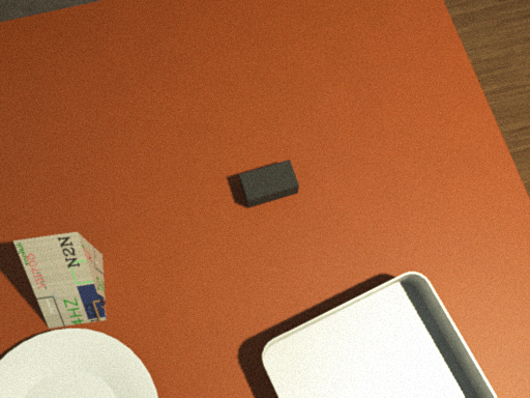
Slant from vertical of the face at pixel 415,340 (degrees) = 90
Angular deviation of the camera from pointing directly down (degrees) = 19
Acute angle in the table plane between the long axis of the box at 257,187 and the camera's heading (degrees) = 73
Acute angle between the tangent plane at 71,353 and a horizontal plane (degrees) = 18
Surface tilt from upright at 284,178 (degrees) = 90
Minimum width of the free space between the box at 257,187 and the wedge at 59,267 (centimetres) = 19.8
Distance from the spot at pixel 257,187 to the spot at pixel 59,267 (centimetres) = 25.8
